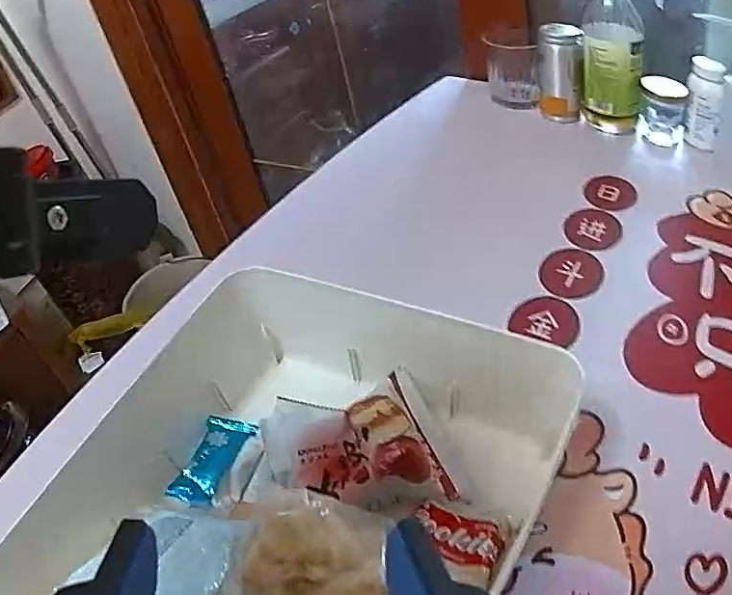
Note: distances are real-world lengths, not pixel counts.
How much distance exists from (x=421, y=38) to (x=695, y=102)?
0.427 m

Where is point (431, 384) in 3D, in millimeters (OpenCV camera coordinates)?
(43, 56, 383)

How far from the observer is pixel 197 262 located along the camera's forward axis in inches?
59.94

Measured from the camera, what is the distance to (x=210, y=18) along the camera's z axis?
104.6cm

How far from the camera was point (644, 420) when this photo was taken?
36.8 centimetres

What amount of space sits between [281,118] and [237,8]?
246 millimetres

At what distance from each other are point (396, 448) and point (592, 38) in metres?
0.515

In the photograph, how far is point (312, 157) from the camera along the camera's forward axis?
1.184 m

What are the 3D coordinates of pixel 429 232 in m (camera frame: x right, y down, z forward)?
(0.060, -0.060, 0.545)

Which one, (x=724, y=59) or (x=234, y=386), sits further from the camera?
(x=724, y=59)

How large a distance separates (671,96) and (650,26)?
11.3 centimetres

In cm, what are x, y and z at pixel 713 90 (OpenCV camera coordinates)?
(38.7, -23.7, 54.2)

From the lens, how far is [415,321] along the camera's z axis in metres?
0.355

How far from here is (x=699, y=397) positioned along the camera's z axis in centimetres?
37.3

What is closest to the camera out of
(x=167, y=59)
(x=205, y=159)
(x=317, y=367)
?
(x=317, y=367)

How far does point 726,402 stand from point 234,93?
107.7 cm

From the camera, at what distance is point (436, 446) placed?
1.130 feet

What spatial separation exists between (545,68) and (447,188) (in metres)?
0.214

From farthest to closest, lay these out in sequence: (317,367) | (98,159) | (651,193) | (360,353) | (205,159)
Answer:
1. (98,159)
2. (205,159)
3. (651,193)
4. (317,367)
5. (360,353)

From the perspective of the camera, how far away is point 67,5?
1114 mm

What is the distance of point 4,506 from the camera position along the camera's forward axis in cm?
38.6

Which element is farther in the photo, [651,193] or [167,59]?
[167,59]

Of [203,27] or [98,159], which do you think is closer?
[203,27]
